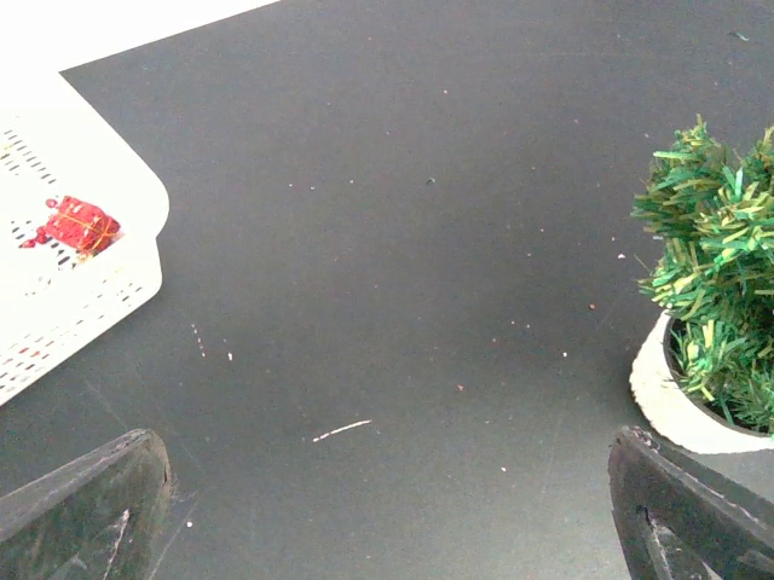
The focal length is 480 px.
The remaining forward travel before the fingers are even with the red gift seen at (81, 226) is 0.269 m.
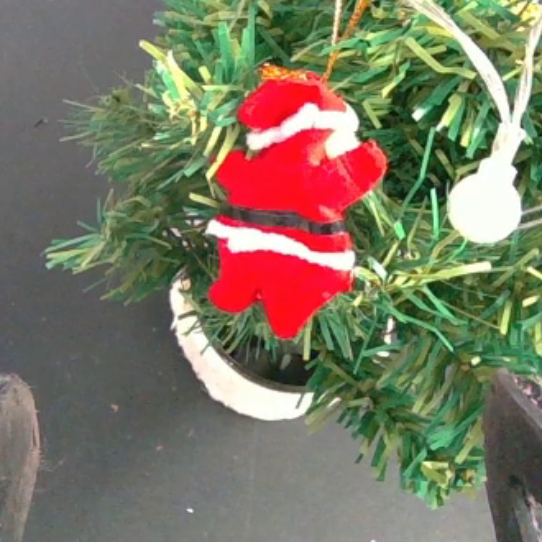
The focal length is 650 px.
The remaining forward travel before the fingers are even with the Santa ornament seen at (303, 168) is 0.050 m.
